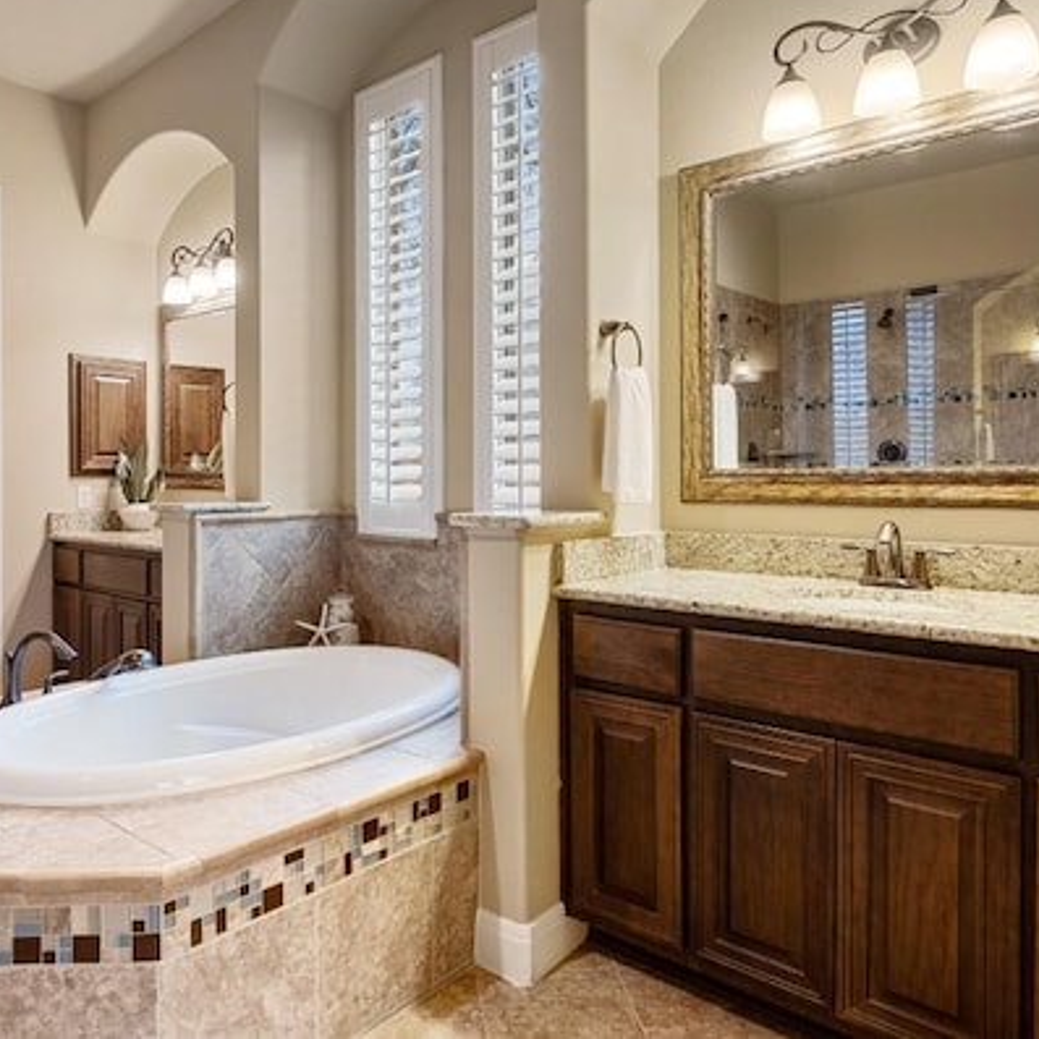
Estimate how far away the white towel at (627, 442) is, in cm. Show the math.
Edge pixels: (631, 366), (626, 502)
Real span ≈ 34.8 cm
Apparent span = √((631 - 626)² + (502 - 366)²) = 136 px
Focal length ≈ 850 px
Depth = focal length × real span / apparent span = 850 × 34.8 / 136 = 217.5 cm
